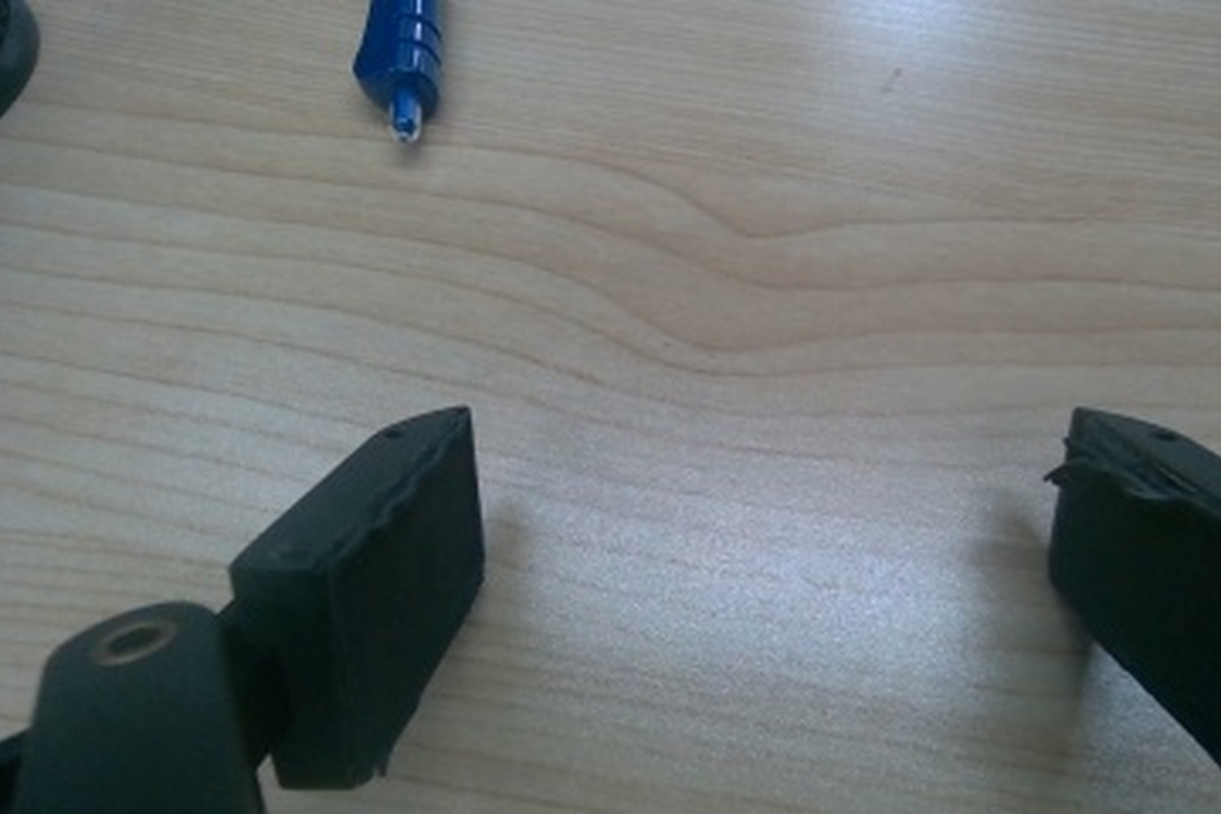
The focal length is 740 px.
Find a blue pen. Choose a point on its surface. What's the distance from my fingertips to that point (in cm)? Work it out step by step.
Where the fingertips would meet: at (762, 449), depth ≈ 11.2 cm
Blue pen: at (398, 59), depth ≈ 14.1 cm
Forward = object depth - fingertip depth = 14.1 - 11.2 = 2.9 cm
Right of the fingertips ≈ -6.8 cm
Down from the fingertips ≈ -7.3 cm
Total distance = √(forward² + right² + down²) = √(2.9² + (-6.8)² + (-7.3)²) = 10.4 cm
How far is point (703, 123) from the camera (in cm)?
14.5
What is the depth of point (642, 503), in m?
0.108
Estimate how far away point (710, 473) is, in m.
0.110
